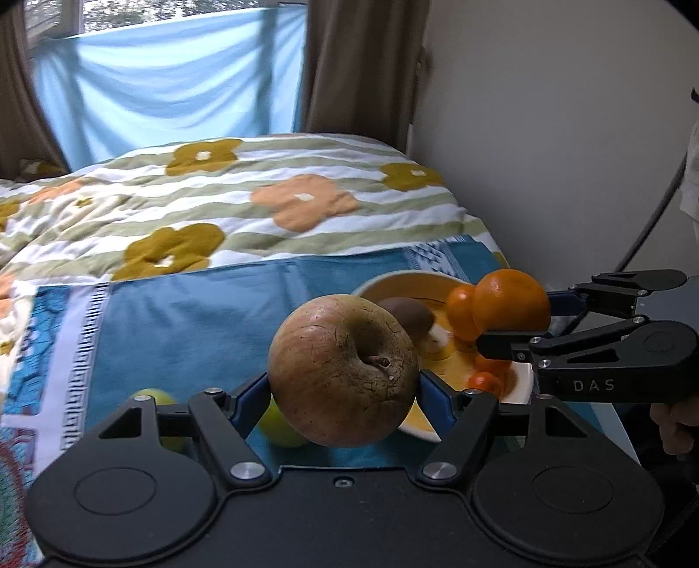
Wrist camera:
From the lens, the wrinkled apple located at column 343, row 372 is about 119 mm away.
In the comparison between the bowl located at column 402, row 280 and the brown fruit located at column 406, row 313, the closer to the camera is the brown fruit.
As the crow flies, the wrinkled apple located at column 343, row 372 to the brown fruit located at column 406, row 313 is 204 mm.
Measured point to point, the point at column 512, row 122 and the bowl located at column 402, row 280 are 873 mm apart.
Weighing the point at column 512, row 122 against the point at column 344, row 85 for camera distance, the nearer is the point at column 512, row 122.
